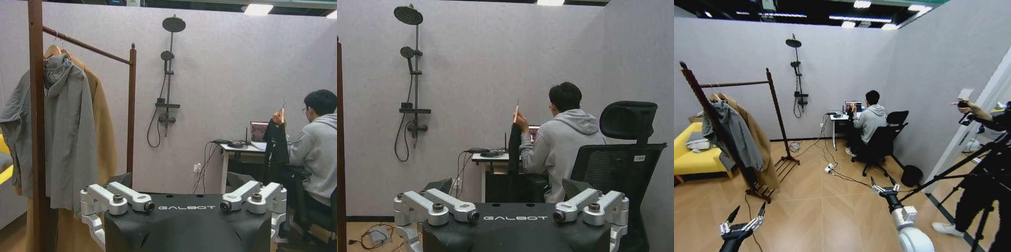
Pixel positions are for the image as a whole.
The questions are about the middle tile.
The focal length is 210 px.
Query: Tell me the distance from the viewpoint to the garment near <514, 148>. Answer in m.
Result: The depth is 1.21 metres.
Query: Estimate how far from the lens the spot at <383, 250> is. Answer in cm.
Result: About 153 centimetres.
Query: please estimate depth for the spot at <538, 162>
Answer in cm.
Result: It's 117 centimetres away.
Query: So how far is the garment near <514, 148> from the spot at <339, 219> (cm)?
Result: Somewhere around 119 centimetres.
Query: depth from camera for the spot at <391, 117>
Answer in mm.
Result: Estimated at 1893 millimetres.
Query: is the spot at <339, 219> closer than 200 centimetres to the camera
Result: yes
